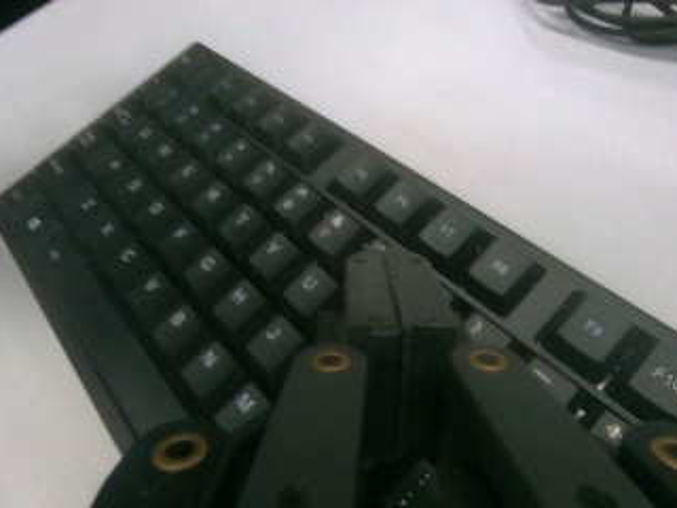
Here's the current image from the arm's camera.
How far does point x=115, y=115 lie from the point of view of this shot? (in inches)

8.4

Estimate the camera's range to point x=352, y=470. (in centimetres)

4.8

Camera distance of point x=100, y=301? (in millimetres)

161

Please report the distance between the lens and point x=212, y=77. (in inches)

8.5

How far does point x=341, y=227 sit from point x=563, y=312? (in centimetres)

6.9

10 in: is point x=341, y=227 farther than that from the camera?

no

